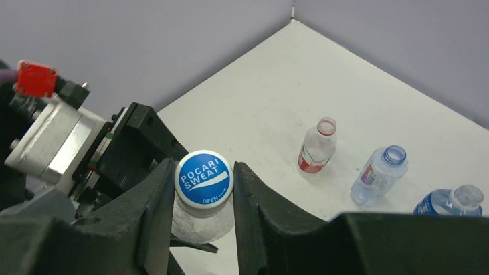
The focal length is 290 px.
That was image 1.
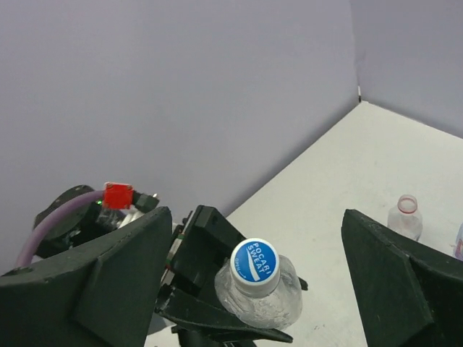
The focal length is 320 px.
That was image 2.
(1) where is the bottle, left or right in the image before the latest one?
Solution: Right
